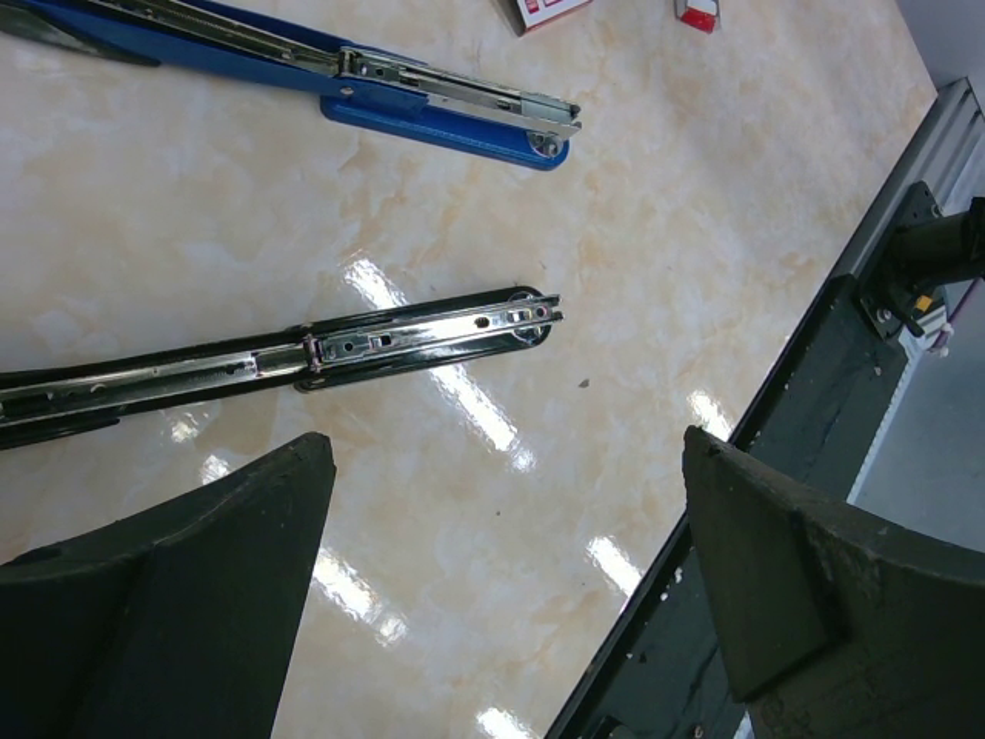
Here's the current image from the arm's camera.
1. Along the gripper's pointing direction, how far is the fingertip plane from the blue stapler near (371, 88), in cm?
Still 21.2 centimetres.
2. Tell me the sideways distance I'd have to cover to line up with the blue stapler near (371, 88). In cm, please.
Looks like 6.6 centimetres left.
